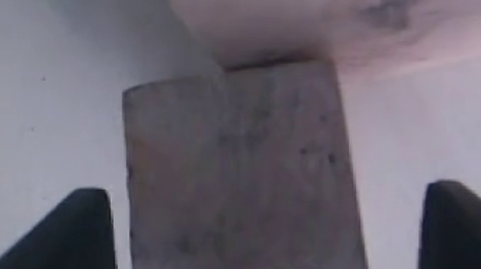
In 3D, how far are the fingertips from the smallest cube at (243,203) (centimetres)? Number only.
0.9
